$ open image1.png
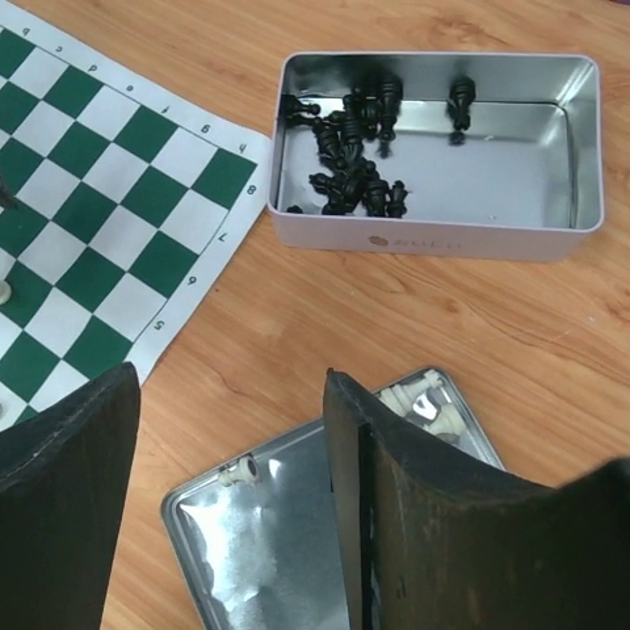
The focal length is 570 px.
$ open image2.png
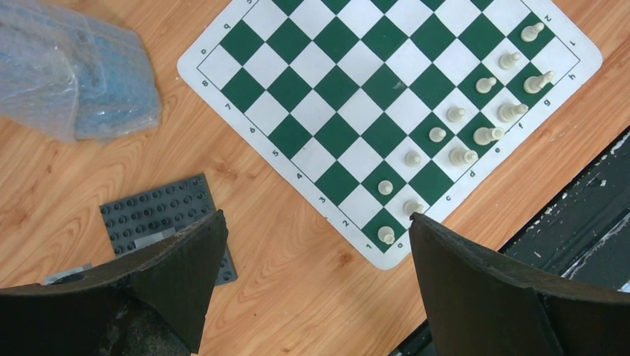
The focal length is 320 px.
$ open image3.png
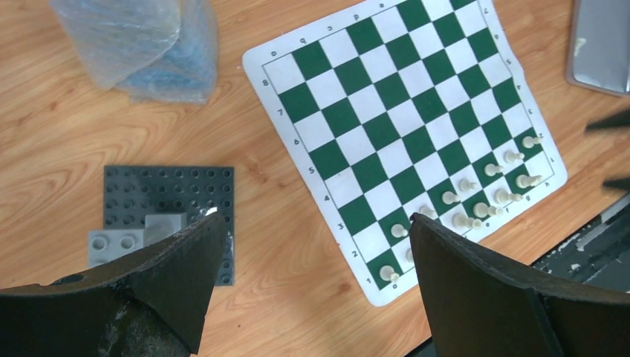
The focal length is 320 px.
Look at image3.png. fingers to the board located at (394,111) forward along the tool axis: 0.23 metres.
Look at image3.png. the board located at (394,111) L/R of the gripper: Right.
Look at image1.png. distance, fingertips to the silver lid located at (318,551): 0.22 metres.
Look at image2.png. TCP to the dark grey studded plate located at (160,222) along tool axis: 0.11 metres.
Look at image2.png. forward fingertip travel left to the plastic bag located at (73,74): 0.15 metres.
